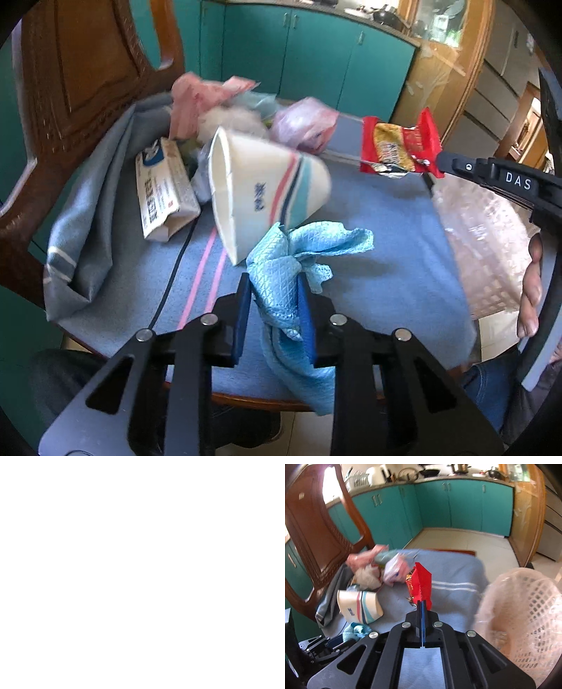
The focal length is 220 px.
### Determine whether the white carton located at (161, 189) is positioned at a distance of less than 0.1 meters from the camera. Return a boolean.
false

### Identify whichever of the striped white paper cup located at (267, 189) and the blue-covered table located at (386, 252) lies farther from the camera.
the blue-covered table

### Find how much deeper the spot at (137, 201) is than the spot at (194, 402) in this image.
0.152 meters

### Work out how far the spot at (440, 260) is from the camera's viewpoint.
0.174 meters

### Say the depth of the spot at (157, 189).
0.168 meters

